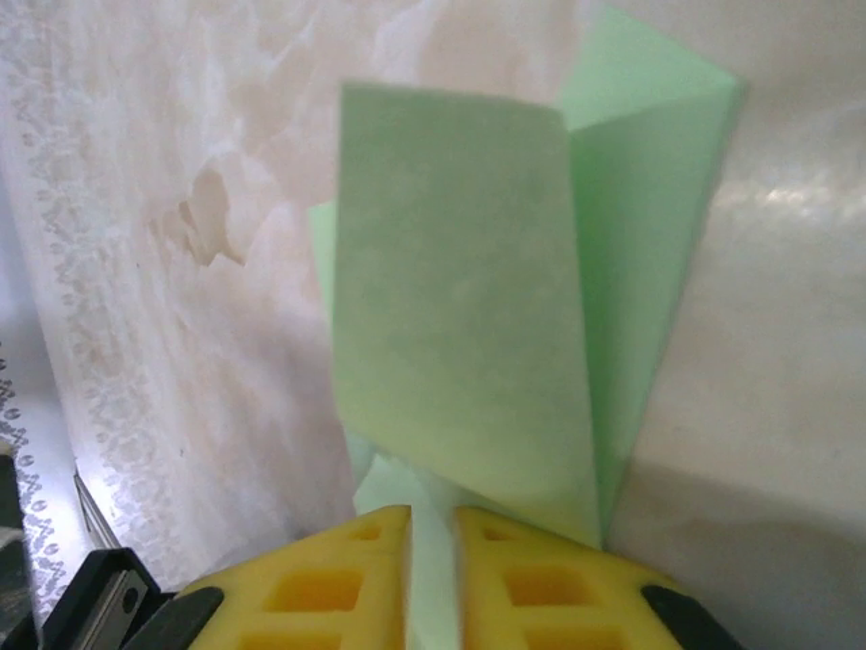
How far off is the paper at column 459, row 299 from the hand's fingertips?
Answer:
44 millimeters
